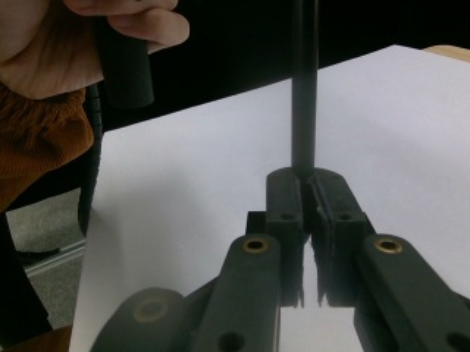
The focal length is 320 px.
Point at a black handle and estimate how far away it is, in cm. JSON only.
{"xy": [122, 50], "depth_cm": 16.2}
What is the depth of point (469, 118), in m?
0.329
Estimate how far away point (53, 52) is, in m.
0.168
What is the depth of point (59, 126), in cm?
20.6
